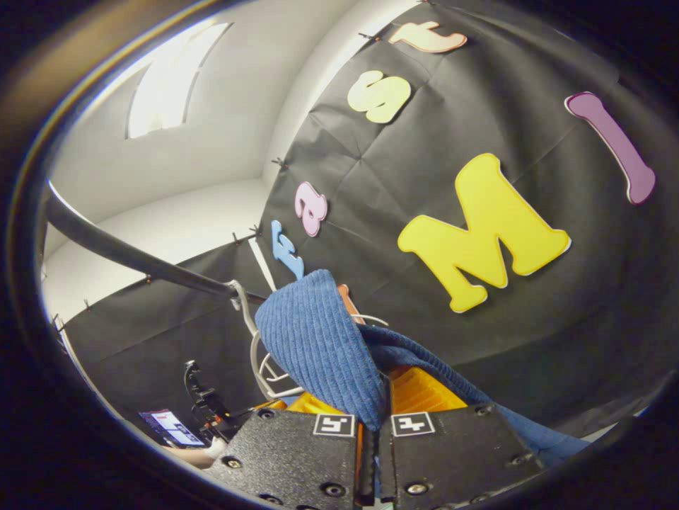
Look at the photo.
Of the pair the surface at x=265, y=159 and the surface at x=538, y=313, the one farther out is the surface at x=265, y=159.
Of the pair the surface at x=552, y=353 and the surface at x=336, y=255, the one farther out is the surface at x=336, y=255.
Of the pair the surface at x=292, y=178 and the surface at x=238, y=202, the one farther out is the surface at x=238, y=202.
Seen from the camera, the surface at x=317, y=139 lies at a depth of 83.5 centimetres.
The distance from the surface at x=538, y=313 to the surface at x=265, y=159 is 275.1 centimetres.
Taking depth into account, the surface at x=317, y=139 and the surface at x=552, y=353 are 114.4 centimetres apart.
